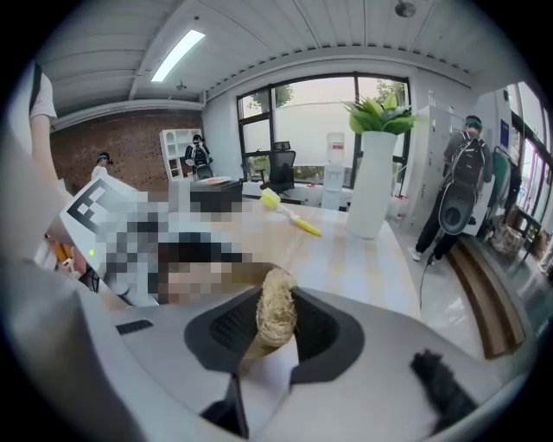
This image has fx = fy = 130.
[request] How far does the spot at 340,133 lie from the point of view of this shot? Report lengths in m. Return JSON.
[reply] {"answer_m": 1.606}
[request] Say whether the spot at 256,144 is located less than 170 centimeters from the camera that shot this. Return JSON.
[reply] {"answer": false}
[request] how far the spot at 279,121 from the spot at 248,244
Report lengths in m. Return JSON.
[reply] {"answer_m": 3.027}
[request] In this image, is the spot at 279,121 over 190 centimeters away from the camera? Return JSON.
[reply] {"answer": true}
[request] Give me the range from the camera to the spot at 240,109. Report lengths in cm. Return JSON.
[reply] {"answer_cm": 251.2}
